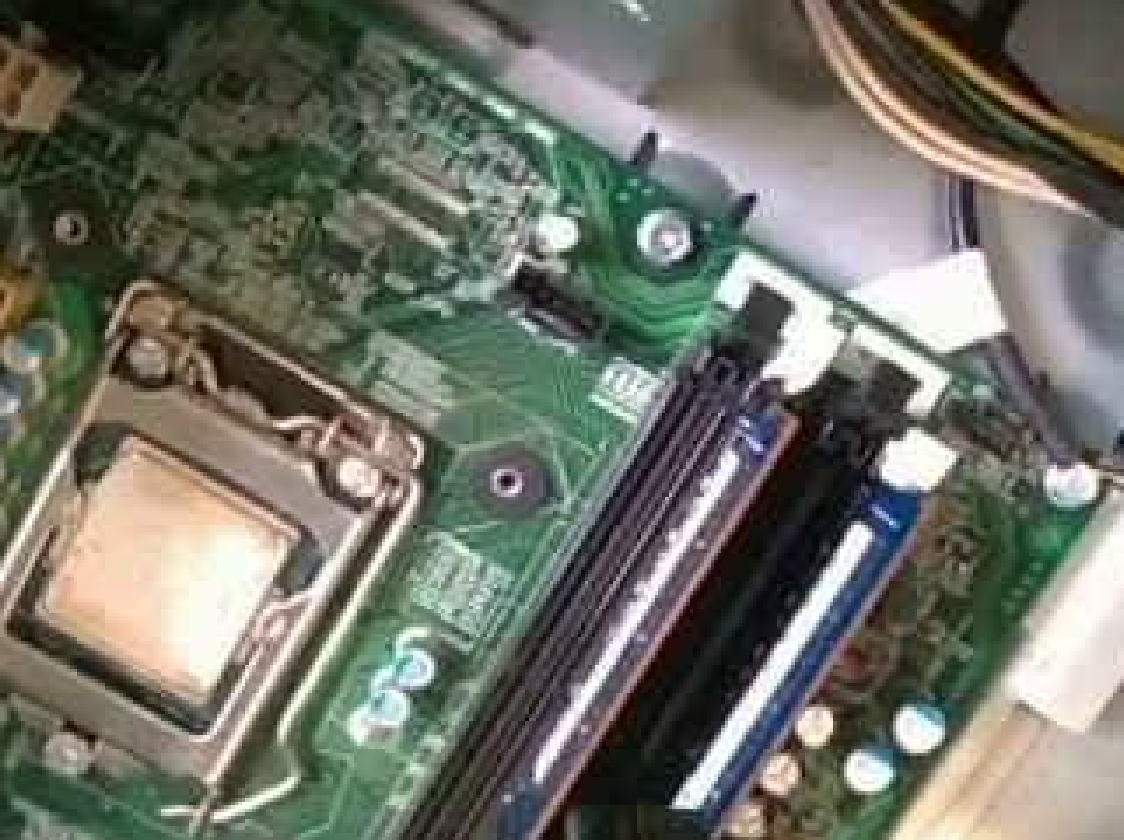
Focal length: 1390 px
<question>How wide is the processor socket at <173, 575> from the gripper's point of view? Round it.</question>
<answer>5 cm.</answer>
